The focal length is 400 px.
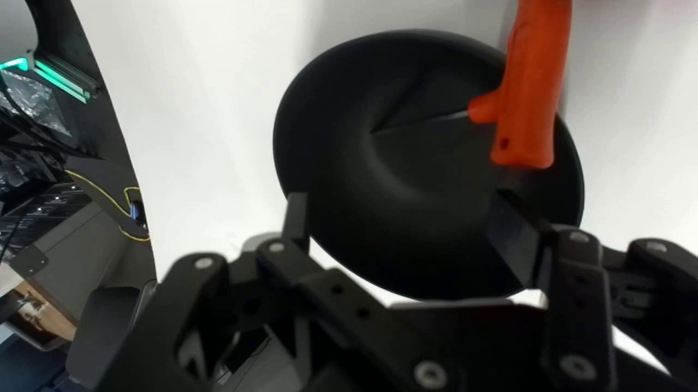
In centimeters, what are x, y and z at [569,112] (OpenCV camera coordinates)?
(12.3, -4.8, 22.7)

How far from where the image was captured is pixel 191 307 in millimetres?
90

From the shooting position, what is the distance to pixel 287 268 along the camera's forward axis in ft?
0.340

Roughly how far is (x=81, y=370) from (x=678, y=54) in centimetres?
81.7

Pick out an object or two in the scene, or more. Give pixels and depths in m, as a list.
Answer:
- bowl [337, 164]: 0.283 m

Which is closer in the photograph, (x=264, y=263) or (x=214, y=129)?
(x=264, y=263)

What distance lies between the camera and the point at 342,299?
0.286ft

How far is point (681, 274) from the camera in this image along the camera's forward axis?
10.3cm

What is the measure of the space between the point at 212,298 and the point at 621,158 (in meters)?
0.230

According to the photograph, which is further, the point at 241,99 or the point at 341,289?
the point at 241,99

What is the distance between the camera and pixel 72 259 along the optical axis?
2.341 ft

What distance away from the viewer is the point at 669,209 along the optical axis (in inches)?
9.04

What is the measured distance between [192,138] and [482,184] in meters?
0.235

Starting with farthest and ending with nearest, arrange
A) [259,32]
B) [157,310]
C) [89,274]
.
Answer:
[89,274] → [259,32] → [157,310]

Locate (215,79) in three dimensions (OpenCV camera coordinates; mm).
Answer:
(-102, -89, 300)

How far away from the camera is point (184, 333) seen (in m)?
0.084

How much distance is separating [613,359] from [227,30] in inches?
11.22

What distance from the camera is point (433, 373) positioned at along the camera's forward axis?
70mm
